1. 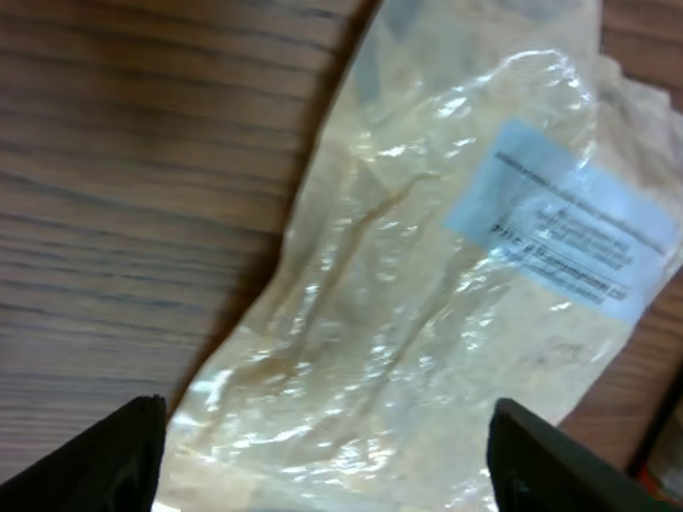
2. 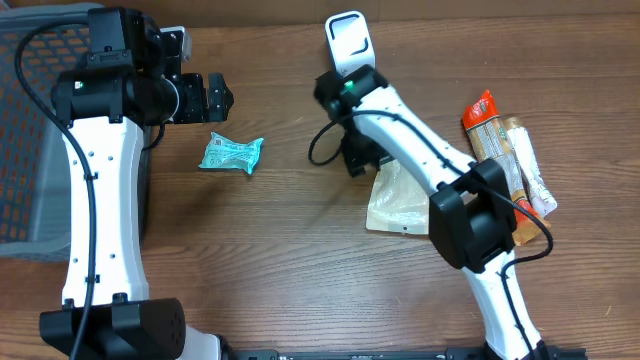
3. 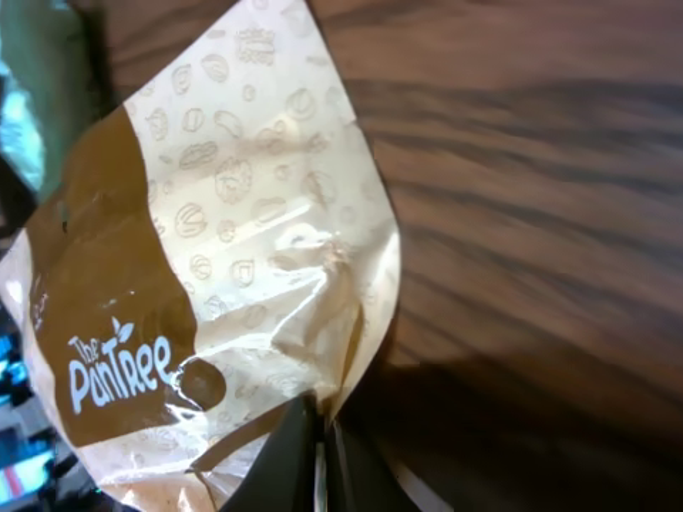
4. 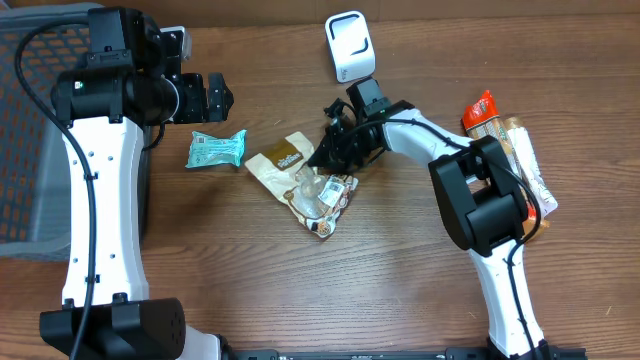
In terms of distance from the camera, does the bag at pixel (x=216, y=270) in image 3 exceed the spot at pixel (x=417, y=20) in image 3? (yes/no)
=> Yes.
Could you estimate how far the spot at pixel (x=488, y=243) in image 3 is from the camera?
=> 6.5 cm.
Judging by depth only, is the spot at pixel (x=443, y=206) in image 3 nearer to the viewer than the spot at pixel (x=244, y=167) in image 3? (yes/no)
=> Yes.
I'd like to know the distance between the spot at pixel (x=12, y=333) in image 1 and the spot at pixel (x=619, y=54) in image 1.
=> 20.6 cm.
